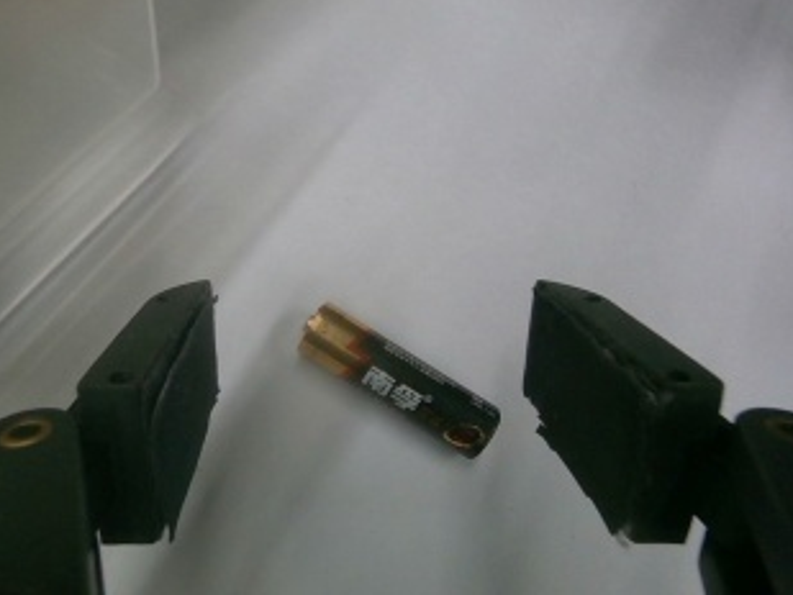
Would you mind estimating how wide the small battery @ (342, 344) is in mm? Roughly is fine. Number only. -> 12
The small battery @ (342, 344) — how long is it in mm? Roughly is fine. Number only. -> 50
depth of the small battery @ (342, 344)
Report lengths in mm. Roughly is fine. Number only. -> 133
